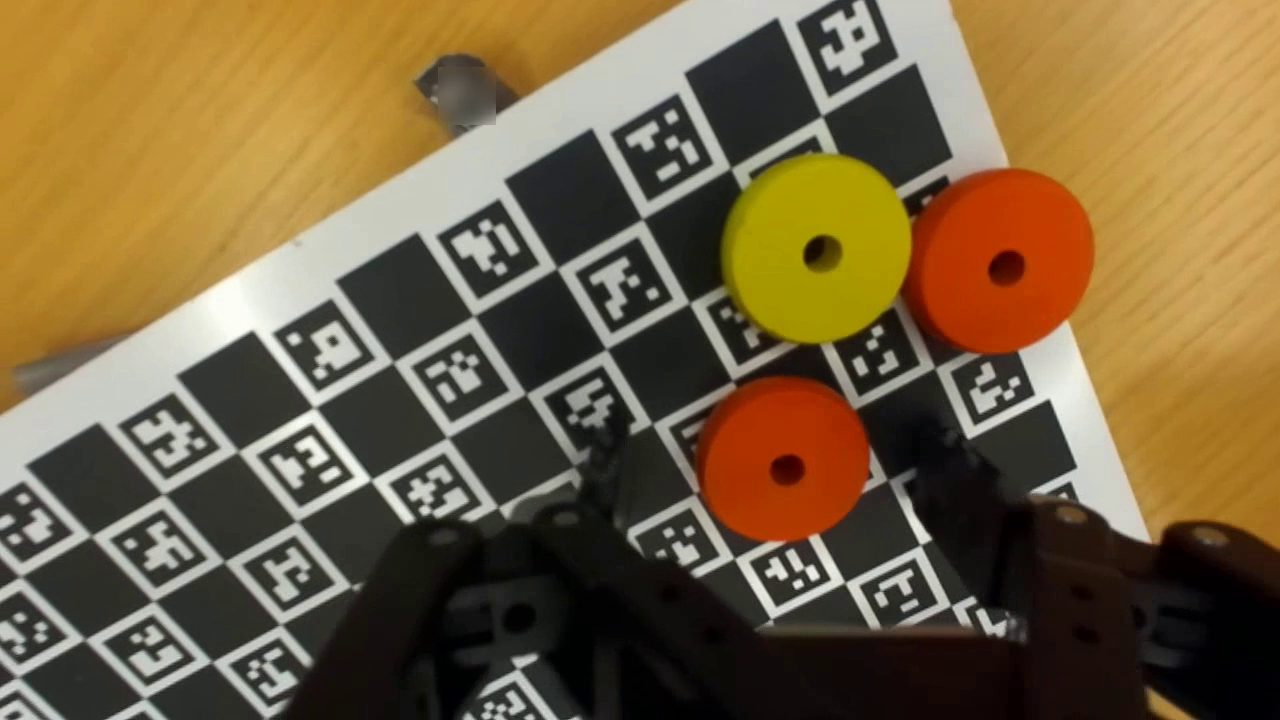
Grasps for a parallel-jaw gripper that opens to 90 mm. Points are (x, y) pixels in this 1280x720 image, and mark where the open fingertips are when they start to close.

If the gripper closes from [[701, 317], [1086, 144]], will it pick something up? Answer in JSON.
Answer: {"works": true}

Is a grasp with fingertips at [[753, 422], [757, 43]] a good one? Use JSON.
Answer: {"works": false, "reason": "blocked"}

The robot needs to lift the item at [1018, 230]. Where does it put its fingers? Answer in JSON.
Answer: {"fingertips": [[686, 268], [1096, 281]]}

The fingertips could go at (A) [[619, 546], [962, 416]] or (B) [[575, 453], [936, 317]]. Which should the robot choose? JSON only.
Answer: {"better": "A", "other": "slips"}

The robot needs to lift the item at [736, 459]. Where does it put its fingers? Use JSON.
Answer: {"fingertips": [[658, 510], [897, 388]]}

